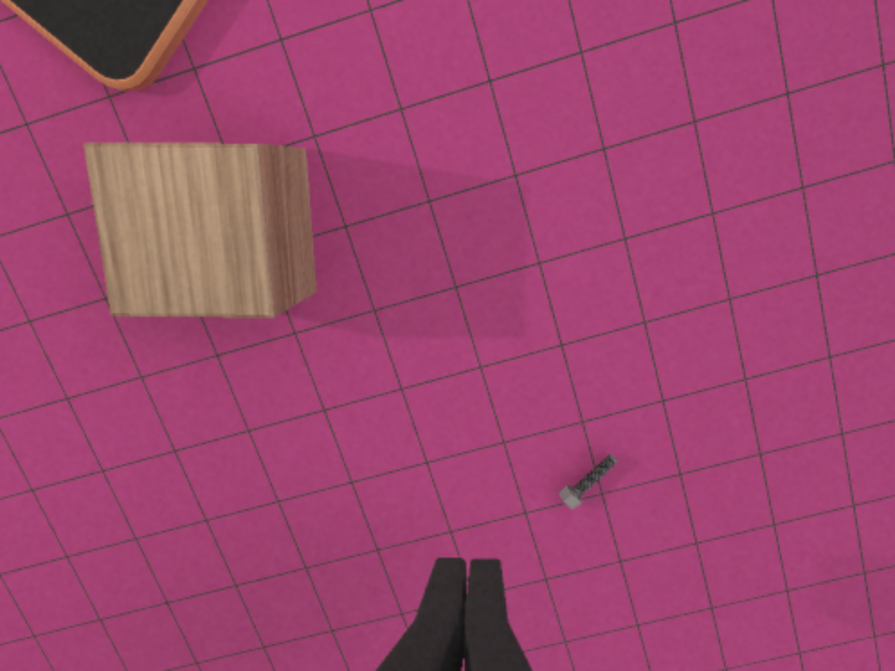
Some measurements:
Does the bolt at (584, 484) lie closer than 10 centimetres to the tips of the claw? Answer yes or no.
Yes.

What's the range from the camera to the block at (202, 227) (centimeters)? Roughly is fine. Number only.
16

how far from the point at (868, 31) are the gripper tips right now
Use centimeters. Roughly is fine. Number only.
17

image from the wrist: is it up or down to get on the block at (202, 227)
up

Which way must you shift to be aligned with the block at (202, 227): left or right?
left

